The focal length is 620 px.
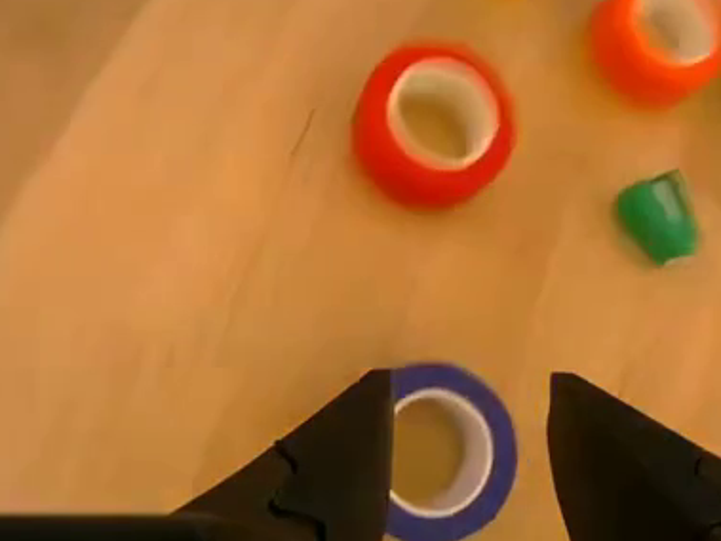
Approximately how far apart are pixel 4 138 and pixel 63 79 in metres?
0.029

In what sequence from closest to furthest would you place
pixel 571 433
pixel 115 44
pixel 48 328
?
pixel 571 433, pixel 48 328, pixel 115 44

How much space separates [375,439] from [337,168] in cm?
17.7

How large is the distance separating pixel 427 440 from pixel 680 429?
0.118 m

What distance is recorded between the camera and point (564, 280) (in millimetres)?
259

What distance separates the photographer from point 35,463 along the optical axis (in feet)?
0.661

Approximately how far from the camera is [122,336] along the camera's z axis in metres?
0.216

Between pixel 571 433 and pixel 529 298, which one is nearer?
pixel 571 433

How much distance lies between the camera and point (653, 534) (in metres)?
0.065

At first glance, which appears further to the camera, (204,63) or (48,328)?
(204,63)

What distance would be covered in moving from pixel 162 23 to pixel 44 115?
0.182 feet

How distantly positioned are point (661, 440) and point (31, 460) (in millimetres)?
195

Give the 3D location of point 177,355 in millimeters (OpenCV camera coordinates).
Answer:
(-63, 30, 218)

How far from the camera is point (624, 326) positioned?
0.854 ft

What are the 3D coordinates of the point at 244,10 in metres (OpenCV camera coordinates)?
(-0.045, -0.103, 0.251)

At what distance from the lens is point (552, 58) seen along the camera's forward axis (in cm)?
28.1

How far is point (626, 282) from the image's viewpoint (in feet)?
0.871

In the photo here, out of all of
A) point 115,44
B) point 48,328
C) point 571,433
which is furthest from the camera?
point 115,44

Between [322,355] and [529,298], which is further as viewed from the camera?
[529,298]

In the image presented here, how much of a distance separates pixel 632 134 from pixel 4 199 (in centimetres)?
25.9

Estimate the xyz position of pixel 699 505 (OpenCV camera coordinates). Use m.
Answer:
(0.034, 0.024, 0.058)

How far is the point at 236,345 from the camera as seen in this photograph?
0.732ft

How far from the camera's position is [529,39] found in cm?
28.0
